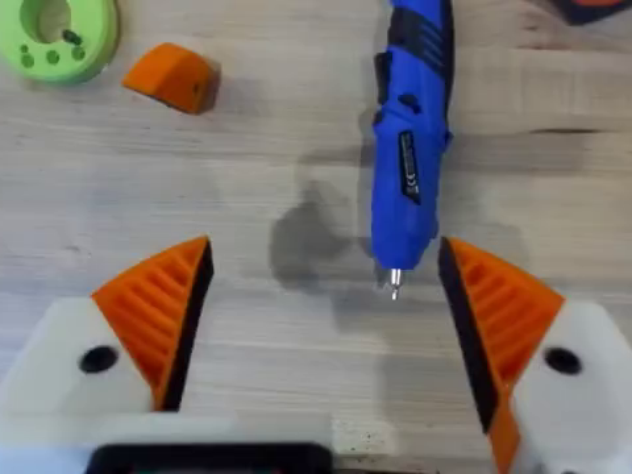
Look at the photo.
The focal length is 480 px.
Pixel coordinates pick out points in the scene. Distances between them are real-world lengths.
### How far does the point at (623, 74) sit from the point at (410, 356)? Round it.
About 10 inches.

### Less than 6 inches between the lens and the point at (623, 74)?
No.

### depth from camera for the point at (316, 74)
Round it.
Maybe 14 inches.

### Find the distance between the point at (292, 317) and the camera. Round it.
Close to 15 inches.

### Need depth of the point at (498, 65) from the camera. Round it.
14 inches or so.

